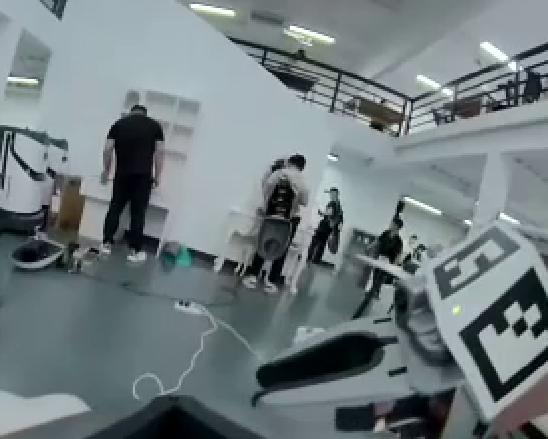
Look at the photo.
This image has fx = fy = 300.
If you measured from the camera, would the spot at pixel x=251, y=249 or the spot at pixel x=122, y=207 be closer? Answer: The spot at pixel x=122, y=207.
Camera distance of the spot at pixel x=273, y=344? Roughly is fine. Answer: 2.0 meters.
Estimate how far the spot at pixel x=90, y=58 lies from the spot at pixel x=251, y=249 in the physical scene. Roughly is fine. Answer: 3.2 meters.
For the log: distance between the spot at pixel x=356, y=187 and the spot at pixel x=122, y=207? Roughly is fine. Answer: 5.3 meters.
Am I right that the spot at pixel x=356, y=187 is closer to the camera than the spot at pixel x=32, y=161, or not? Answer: No.
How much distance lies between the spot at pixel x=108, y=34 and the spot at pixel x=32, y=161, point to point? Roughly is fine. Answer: 2.1 meters.
